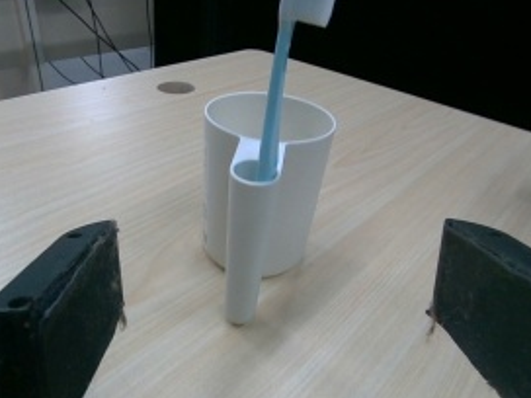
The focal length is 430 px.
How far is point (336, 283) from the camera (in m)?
0.272
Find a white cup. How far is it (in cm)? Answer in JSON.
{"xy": [258, 213], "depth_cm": 18.5}
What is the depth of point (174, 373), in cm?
21.0
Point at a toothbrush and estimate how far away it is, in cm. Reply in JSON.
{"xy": [311, 6], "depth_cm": 13.6}
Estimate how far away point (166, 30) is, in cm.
141.1
